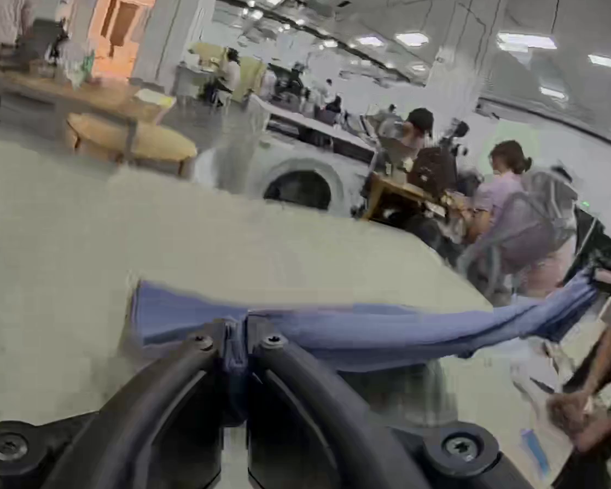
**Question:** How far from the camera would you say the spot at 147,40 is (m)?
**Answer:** 4.281 m

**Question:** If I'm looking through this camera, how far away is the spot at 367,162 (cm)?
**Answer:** 150.9 cm

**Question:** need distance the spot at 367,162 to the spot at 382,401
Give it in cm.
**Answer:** 122.0 cm

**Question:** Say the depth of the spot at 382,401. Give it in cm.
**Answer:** 50.1 cm

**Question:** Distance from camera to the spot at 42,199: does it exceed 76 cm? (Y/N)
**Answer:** N

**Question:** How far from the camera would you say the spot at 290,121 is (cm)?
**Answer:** 127.4 cm

